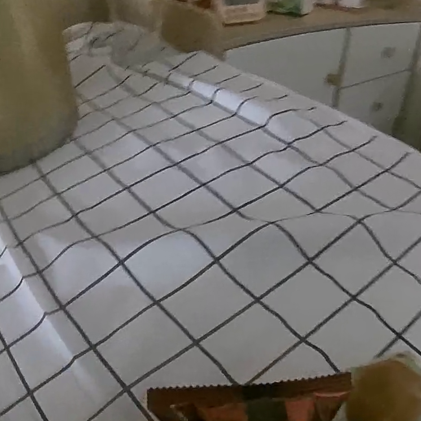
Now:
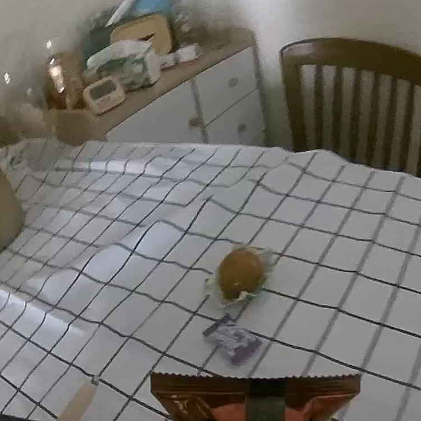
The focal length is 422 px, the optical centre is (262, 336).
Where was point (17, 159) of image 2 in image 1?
[100, 42]
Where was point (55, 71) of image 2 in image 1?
out of view
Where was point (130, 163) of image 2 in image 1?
[249, 104]
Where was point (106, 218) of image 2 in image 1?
[190, 175]
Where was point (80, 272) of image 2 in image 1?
[121, 262]
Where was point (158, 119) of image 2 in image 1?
[294, 59]
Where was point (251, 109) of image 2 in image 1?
[395, 89]
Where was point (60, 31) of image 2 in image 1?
out of view
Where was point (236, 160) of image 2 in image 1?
[401, 167]
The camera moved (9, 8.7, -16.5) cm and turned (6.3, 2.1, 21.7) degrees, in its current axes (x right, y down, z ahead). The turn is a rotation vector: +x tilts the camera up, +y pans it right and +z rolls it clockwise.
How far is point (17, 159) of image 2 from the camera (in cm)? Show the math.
Same point in image 1: (100, 42)
Lens distortion: too large to triangulate
Estimated depth ≈ 61.1 cm
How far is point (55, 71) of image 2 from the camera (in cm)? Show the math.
Same point in image 1: out of view, so can't triangulate
Estimated depth ≈ 61.7 cm
